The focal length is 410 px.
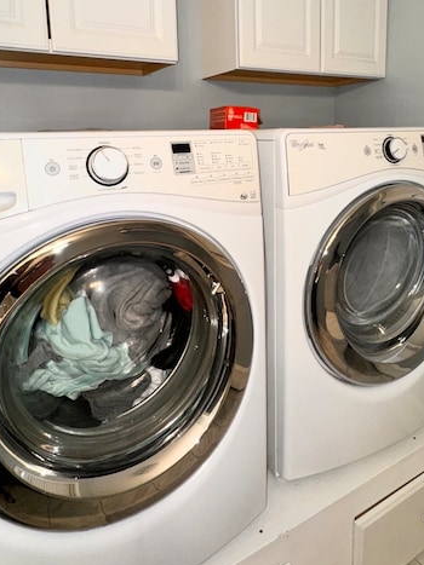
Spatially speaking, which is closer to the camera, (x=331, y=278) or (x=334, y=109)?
(x=331, y=278)

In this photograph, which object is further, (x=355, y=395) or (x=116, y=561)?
(x=355, y=395)

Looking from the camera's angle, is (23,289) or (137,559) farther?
(137,559)

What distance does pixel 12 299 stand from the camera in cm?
72

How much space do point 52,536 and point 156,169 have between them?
697mm

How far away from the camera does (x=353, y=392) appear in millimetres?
1190

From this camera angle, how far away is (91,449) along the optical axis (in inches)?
38.1

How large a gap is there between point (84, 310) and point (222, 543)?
628mm

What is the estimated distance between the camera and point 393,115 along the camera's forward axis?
1634 millimetres

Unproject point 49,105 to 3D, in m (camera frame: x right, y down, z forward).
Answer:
(-0.58, -0.65, 1.42)

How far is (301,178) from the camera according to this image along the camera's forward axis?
3.07 ft

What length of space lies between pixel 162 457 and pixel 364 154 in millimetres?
848

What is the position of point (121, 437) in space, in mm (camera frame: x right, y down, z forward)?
(-190, 314, 1002)

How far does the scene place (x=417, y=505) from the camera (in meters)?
1.37

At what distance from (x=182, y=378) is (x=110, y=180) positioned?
0.51 m

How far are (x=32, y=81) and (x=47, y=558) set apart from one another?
133 centimetres

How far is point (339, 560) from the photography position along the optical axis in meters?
1.26

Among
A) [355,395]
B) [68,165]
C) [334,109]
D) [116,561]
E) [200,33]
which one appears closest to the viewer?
[68,165]

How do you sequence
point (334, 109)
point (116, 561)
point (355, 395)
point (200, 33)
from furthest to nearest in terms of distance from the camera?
1. point (334, 109)
2. point (200, 33)
3. point (355, 395)
4. point (116, 561)

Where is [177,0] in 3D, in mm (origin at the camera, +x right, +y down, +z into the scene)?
(-141, -1125, 1447)

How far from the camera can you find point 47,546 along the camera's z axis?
34.9 inches

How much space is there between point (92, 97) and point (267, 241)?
37.1 inches

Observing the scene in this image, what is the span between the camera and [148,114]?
61.6 inches
